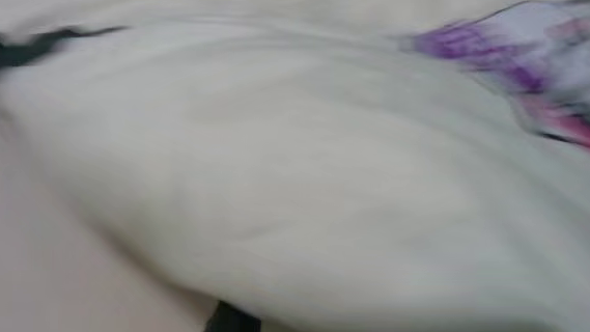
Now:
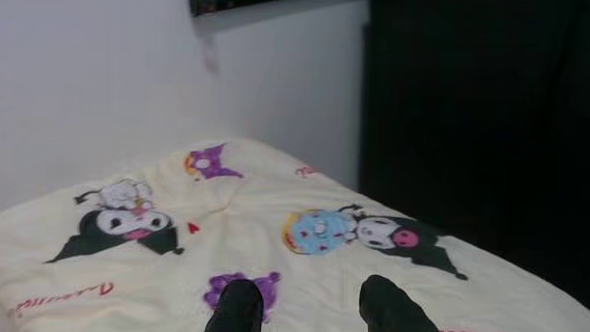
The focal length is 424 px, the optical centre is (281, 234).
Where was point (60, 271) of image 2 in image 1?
out of view
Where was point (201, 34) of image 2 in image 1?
out of view
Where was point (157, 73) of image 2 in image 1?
out of view
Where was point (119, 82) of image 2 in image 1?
out of view
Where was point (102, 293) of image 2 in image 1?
out of view
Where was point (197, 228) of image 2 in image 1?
out of view
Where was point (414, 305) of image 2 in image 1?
on the gripper
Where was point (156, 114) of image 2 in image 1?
out of view
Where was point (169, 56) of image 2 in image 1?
out of view
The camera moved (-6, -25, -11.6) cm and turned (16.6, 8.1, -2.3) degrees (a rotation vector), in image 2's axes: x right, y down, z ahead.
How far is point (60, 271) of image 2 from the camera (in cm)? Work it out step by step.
In image 1: out of view, so can't triangulate
Depth ≈ 64.4 cm
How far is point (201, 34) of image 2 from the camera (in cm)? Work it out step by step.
In image 1: out of view, so can't triangulate
Depth ≈ 86.9 cm
